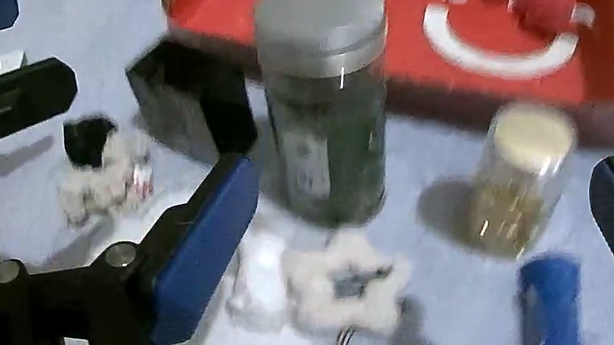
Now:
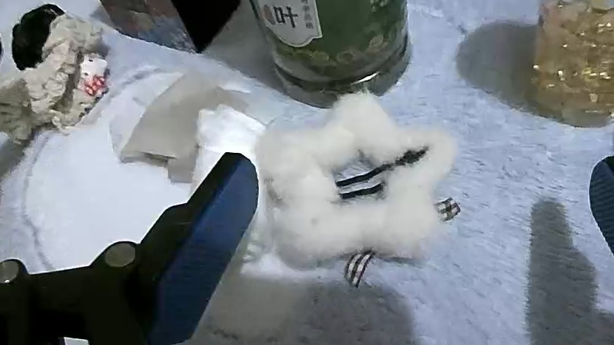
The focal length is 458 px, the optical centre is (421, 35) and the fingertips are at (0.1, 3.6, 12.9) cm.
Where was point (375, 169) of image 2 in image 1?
[358, 277]
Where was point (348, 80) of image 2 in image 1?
[344, 218]
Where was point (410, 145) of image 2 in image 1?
[383, 265]
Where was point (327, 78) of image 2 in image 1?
[329, 216]
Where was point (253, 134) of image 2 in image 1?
[278, 249]
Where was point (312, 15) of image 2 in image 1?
[325, 184]
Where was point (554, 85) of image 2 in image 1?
[481, 229]
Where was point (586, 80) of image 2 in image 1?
[503, 229]
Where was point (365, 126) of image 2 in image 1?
[354, 251]
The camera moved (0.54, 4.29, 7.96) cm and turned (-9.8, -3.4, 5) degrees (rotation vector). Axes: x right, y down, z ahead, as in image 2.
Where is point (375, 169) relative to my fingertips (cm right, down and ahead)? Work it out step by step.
Match in image 1: (358, 277)
Lens distortion: too large to triangulate
Depth: about 14.2 cm
Right of the camera: about -1.5 cm
Down from the camera: about 4.3 cm
From the fingertips = (right, down, depth) - fingertips = (-1.5, 4.3, 14.2) - (0.1, 3.6, 12.9) = (-1.6, 0.7, 1.3) cm
If I closed now, would that point be between the fingertips? maybe
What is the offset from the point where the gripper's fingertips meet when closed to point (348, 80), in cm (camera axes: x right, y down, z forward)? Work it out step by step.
Match in image 1: (344, 218)
Lens distortion: too large to triangulate
Depth: about 16.3 cm
Right of the camera = (x - centre x) * depth / focal length = (348 - 421) * 16.3 / 458 = -2.6 cm
Down from the camera = (y - centre y) * depth / focal length = (80 - 35) * 16.3 / 458 = 1.6 cm
From the fingertips = (right, down, depth) - fingertips = (-2.6, 1.6, 16.3) - (0.1, 3.6, 12.9) = (-2.7, -2.0, 3.4) cm
If I closed now, would that point be between the fingertips? no
